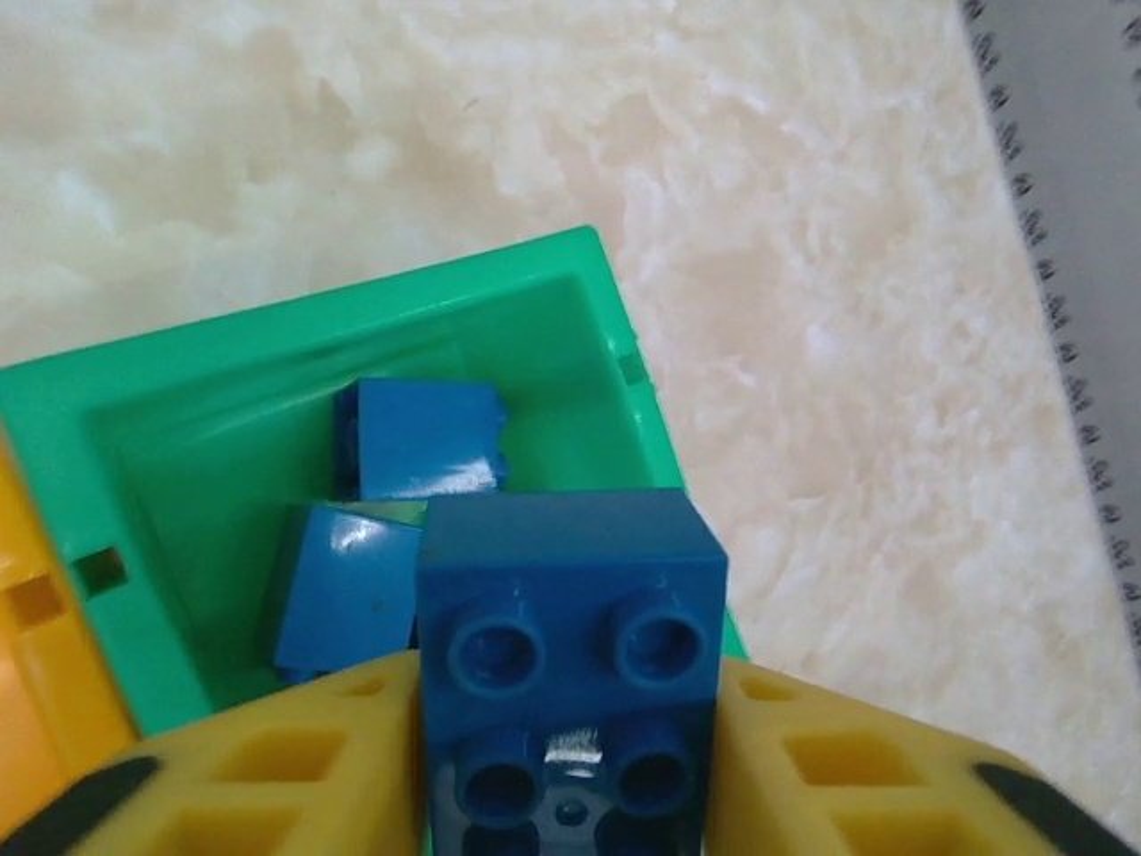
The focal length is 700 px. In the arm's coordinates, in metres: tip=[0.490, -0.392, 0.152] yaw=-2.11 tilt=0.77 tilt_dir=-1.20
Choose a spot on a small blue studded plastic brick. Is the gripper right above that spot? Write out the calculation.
Small blue studded plastic brick: at (573, 607)
Where the gripper would land: (564, 689)
Gap right in the image ≈ -0.011 m
Gap up in the image ≈ 0.013 m
Image right, in the arm's axes = (cos(yaw), sin(yaw)) = (cos(-2.11), sin(-2.11)) = (-0.513, -0.858)
Image up, in the arm's axes = (-sin(yaw), cos(yaw)) = (0.858, -0.513)
Move = gap right × image right + gap up × image up = -0.011 × (-0.513, -0.858) + 0.013 × (0.858, -0.513) = (0.017, 0.003) m
Target = tip + move = (0.490, -0.392) + (0.017, 0.003) = (0.507, -0.389) m
Length of the move = √(0.017² + 0.003²) = 0.017 m
Lined up (within 0.02 m)? 0.017 < 0.02, so yes
